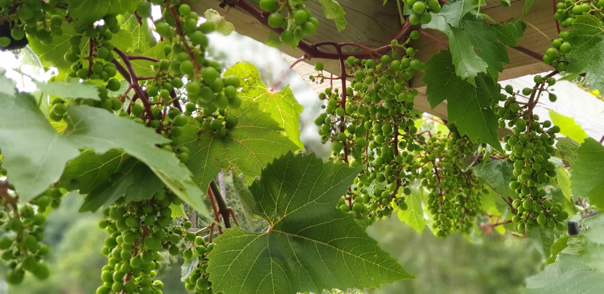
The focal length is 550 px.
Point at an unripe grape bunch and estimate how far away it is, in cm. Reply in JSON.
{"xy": [374, 131], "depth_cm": 59.0}
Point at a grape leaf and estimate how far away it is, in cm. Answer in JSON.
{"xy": [235, 144], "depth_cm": 52.5}
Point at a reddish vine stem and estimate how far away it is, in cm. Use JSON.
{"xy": [221, 204], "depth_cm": 54.3}
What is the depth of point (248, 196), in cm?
55.0
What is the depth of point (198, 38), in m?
0.391
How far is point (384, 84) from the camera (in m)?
0.566
